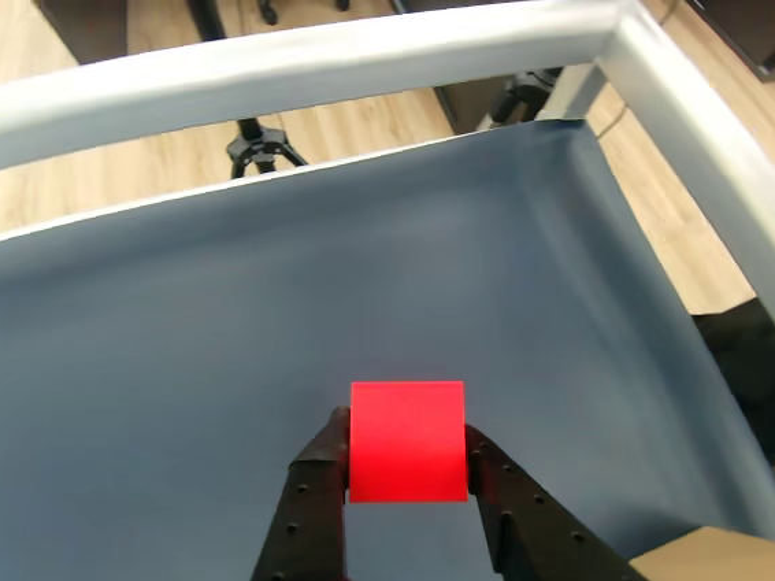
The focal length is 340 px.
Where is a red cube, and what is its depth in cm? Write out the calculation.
Position in the image: (405, 441)
Endpoints: (408, 381), (408, 502)
Apparent size = 502 − 381 = 121 px
Physical size ≈ 3.9 cm
Depth = focal length × physical size ÷ apparent size = 340 × 3.9 ÷ 121 = 11.0 cm
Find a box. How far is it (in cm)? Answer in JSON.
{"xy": [731, 567], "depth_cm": 16.7}
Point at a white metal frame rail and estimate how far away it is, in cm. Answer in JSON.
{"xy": [704, 124], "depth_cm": 19.7}
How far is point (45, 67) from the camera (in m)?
1.20
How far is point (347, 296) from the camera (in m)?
0.25
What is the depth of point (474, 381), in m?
0.23
